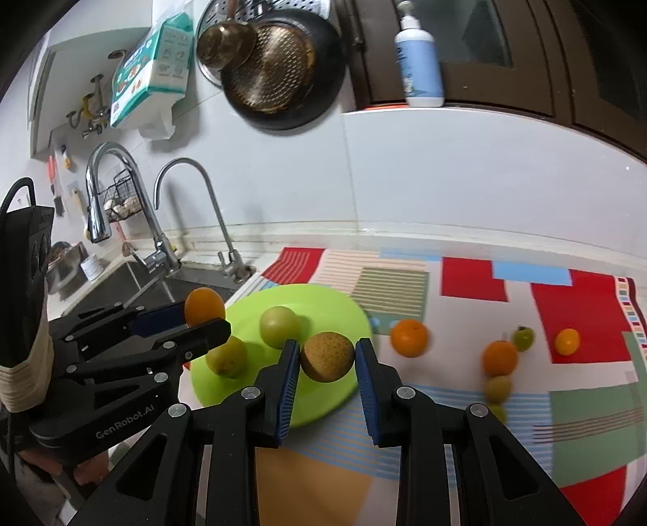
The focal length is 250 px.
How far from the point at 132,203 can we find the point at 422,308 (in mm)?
821

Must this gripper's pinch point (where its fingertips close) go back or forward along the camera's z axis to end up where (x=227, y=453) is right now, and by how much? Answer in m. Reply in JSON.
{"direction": "back", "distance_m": 0.082}

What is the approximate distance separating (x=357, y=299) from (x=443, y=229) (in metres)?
0.183

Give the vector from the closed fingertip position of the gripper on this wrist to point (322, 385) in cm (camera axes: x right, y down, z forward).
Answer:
(-0.6, 6.7, 9.7)

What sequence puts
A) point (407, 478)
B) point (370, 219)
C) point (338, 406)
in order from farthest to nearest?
point (370, 219), point (338, 406), point (407, 478)

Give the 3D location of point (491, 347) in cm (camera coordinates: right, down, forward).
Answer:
(16.2, 6.8, 20.0)

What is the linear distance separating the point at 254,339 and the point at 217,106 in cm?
43.8

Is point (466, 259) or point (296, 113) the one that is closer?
point (296, 113)

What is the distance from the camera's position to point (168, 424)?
5.3cm

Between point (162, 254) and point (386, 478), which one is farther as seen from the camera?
point (162, 254)

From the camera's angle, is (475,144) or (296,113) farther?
(296,113)

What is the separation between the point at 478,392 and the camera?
0.193 metres

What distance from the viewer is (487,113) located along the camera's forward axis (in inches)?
9.21

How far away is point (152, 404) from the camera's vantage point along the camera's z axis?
0.076 metres

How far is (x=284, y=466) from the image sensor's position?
16.9cm

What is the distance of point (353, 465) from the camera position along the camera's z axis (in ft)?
0.539

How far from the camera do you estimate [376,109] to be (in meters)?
0.309

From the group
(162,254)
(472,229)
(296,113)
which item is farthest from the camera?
(162,254)

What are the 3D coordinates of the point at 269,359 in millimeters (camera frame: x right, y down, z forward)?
(-66, 94, 273)

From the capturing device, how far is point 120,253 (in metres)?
0.834

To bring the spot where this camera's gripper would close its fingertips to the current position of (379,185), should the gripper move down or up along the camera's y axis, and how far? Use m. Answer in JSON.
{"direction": "up", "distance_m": 0.184}

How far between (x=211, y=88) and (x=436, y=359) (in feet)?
1.922

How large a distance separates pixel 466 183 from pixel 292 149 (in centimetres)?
28.7

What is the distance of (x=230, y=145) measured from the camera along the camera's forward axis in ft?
1.364

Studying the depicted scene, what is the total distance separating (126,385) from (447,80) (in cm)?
50.4

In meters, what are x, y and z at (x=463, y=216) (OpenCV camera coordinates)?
(0.214, -0.098, 0.341)

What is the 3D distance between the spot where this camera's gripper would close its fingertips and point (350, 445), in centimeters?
12.1
